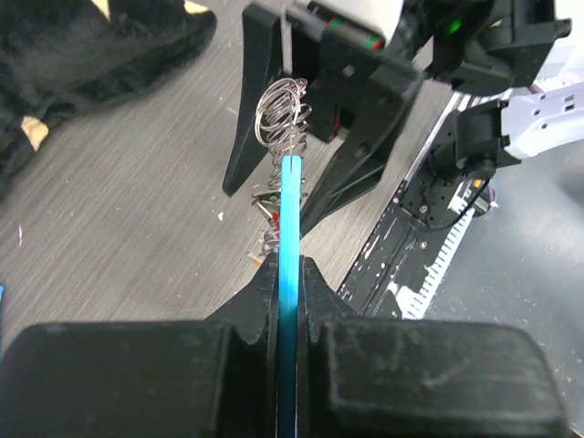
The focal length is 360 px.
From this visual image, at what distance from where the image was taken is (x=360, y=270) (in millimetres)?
517

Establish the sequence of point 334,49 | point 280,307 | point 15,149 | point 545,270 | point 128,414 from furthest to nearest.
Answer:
point 545,270 > point 15,149 > point 334,49 > point 280,307 > point 128,414

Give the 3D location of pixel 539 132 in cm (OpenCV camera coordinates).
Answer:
(27.1, -9.6, 38.7)

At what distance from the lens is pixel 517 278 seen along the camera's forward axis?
571 millimetres

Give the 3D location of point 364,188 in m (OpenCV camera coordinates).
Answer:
(0.053, -0.024, 0.262)

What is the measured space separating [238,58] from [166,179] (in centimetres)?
21.1

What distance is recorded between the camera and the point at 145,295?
451mm

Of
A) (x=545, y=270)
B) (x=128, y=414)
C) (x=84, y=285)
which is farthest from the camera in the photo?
(x=545, y=270)

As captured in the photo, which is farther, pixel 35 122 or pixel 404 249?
pixel 404 249

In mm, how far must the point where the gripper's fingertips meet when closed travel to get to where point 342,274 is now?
374

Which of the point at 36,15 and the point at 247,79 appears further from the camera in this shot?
the point at 36,15

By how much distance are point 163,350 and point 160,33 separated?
47.4 centimetres

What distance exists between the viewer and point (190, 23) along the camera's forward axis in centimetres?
45.2

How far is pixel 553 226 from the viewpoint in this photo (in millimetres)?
603

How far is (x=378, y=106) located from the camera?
0.185 m

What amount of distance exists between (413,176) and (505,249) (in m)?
0.196

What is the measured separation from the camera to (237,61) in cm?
52.7

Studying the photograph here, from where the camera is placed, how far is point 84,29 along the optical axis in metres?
0.355

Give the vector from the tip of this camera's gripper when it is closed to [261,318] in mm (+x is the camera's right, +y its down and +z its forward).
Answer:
(-5, 5, -68)

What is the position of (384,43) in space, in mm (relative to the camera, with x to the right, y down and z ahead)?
(48, -93, 186)

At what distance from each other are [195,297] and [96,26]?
0.323 metres

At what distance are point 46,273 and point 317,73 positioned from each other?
0.405 meters

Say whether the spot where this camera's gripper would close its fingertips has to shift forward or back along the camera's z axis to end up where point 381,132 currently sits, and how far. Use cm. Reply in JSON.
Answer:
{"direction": "forward", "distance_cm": 4.2}

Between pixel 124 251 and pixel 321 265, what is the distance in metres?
0.262

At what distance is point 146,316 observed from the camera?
1.468 ft

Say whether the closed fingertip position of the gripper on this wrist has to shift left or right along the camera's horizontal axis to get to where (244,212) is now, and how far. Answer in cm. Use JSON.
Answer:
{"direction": "left", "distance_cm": 6.4}

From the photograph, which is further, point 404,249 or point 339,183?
point 404,249
